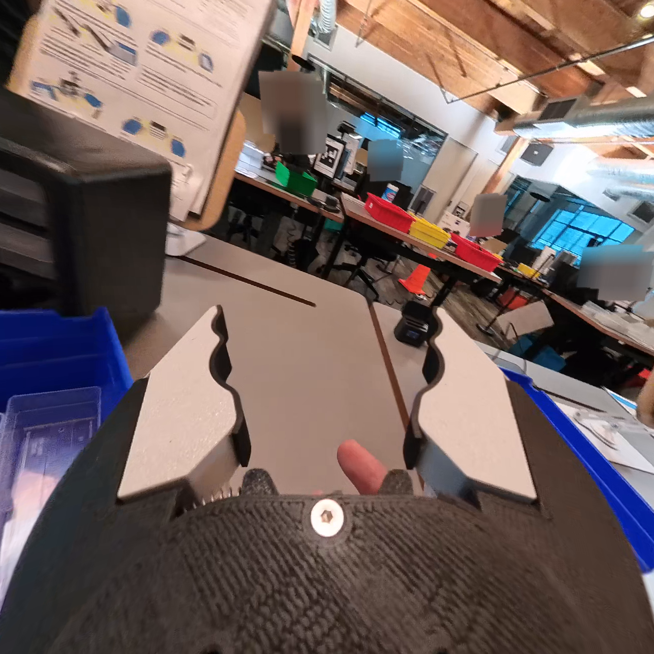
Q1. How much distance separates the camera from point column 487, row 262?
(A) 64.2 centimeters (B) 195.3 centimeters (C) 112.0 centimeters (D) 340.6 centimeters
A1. (B) 195.3 centimeters

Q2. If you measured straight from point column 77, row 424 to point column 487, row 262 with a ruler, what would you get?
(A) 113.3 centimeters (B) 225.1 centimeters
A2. (B) 225.1 centimeters

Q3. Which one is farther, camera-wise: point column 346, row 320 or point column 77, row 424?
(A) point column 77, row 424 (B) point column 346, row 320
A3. (B) point column 346, row 320

